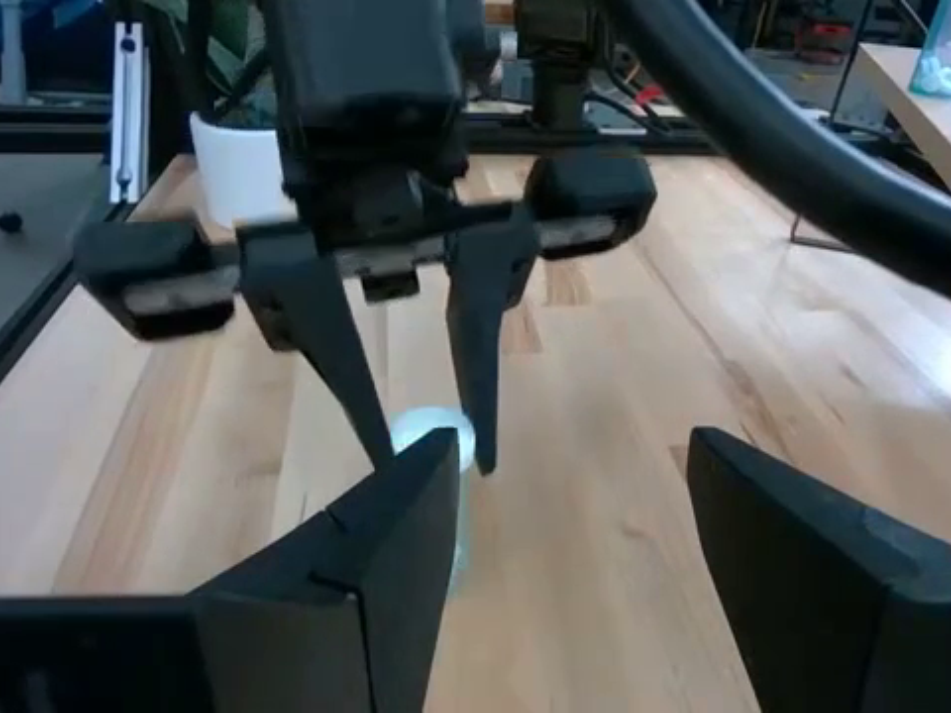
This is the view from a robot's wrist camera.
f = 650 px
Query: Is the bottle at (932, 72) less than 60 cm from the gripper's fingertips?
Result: Yep.
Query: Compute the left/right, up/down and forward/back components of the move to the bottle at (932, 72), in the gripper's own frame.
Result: 19.0 cm right / 7.3 cm up / 25.0 cm forward.
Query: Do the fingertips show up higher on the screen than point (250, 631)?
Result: Yep.
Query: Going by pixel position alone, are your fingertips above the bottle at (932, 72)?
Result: Nope.
